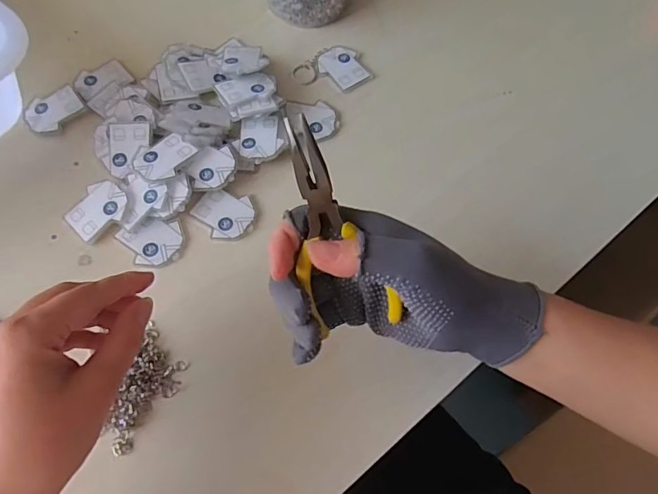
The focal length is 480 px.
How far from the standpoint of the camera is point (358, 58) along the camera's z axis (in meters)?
0.491

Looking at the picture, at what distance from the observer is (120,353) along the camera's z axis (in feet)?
0.840

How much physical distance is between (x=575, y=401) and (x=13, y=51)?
0.493 m

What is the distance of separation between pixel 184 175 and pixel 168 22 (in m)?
0.203

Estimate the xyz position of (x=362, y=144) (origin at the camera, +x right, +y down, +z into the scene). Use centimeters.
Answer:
(3.2, -9.7, 45.2)

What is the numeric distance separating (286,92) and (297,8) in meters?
0.104

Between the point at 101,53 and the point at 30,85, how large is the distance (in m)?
0.072

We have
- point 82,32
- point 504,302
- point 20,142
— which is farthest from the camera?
point 82,32

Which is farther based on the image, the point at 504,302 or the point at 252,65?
the point at 252,65

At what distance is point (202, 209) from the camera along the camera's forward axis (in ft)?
1.326

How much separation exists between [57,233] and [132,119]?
11.9cm

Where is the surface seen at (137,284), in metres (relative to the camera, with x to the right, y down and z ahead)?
(-0.117, 0.023, 0.292)

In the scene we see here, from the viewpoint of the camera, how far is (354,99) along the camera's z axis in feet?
1.536

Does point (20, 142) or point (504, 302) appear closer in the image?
point (504, 302)

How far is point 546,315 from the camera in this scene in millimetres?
272

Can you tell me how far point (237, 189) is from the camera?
0.413m

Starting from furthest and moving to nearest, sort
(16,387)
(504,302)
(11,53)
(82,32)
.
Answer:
(82,32), (11,53), (504,302), (16,387)

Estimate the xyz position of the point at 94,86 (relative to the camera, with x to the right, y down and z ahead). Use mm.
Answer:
(-225, -154, 457)

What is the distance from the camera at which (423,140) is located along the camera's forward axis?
0.451 metres

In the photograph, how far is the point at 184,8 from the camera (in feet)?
1.661

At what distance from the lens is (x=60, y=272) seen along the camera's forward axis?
0.377 m

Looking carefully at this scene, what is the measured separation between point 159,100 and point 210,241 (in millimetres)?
154

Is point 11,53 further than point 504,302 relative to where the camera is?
Yes
